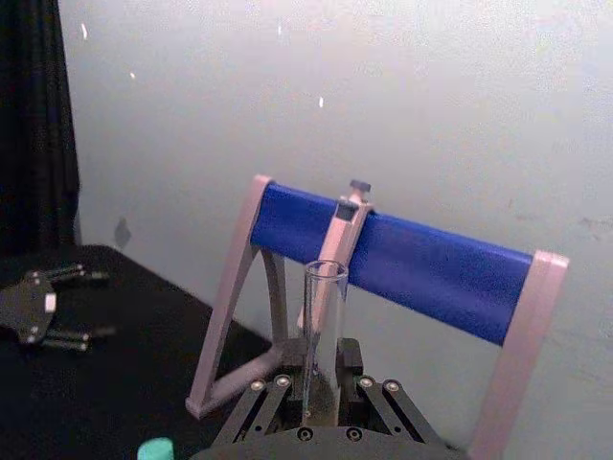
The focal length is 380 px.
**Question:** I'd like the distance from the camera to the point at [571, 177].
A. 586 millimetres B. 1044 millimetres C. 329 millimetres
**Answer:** C.

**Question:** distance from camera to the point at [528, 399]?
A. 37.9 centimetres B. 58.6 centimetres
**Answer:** A.

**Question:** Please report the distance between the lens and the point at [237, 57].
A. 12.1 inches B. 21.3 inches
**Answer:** B.

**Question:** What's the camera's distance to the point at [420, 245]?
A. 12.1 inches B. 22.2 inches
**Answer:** A.

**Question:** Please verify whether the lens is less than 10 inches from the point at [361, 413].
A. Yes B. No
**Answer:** A.

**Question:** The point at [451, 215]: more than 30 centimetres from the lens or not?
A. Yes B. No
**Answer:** A.

